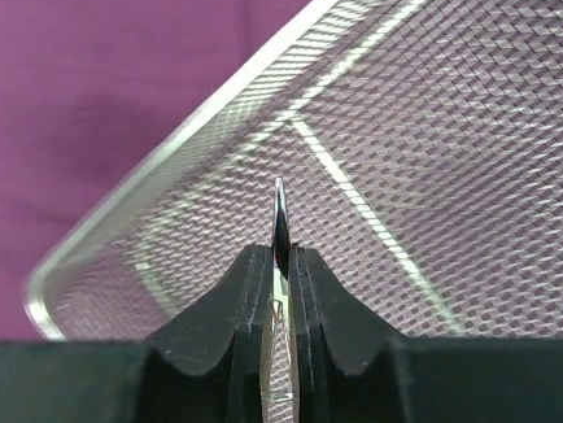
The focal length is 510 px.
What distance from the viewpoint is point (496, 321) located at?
0.270m

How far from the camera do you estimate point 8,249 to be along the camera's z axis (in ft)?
1.294

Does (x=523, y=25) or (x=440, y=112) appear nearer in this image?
(x=523, y=25)

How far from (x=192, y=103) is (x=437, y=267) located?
0.165m

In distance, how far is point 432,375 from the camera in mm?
32

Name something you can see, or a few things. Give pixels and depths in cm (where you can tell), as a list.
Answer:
- tray (196, 136): 23.7 cm
- thin silver instrument (279, 217)

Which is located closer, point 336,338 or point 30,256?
point 336,338

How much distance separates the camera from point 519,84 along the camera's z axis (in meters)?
0.229

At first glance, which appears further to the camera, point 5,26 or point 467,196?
point 5,26

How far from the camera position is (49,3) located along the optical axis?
308 millimetres

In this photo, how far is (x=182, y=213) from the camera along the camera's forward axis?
32.2cm

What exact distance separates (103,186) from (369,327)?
0.949 feet

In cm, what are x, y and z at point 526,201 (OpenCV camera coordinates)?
(11.8, -0.5, 24.5)

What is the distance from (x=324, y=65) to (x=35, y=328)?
1.041ft

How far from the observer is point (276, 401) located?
13.41 inches

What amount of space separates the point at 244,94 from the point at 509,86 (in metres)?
0.122

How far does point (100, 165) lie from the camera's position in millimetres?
335

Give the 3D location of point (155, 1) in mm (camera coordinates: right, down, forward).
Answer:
(-71, -119, 282)
